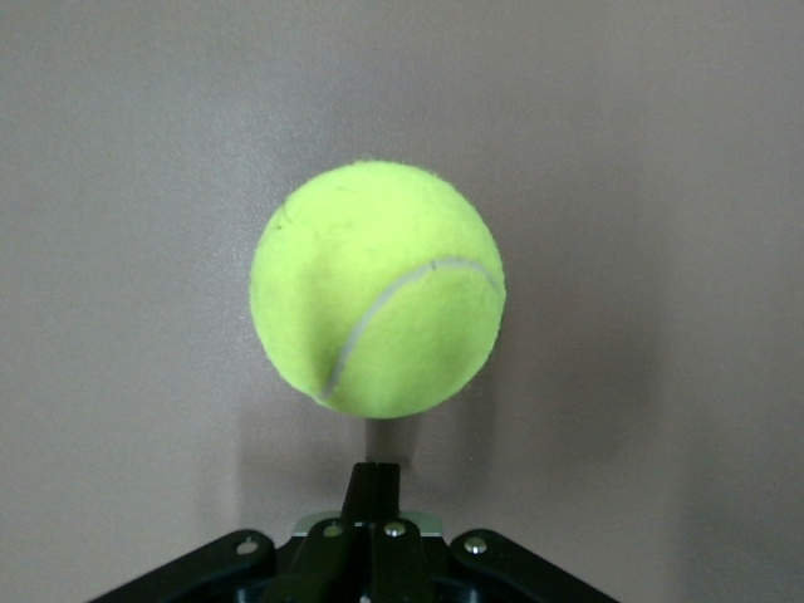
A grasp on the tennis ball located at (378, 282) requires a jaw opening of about 6 cm.
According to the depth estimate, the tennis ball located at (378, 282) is 10 cm from the camera.
